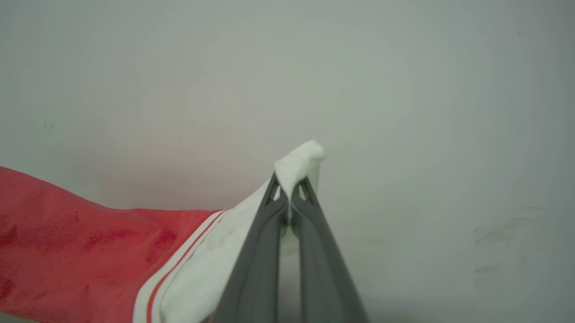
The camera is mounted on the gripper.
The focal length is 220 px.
- pixel (430, 205) z distance from camera: 13.4 inches
- depth of pixel (506, 34): 9.3 inches
- lens-to-pixel (488, 272) distance: 15.5 inches
- pixel (426, 165) observed depth: 12.3 inches
- pixel (329, 70) observed depth: 10.7 inches
- pixel (426, 154) depth (from camera): 12.0 inches
- pixel (307, 100) z-depth: 11.4 inches
- distance between pixel (307, 100) and pixel (488, 272): 18.4 inches
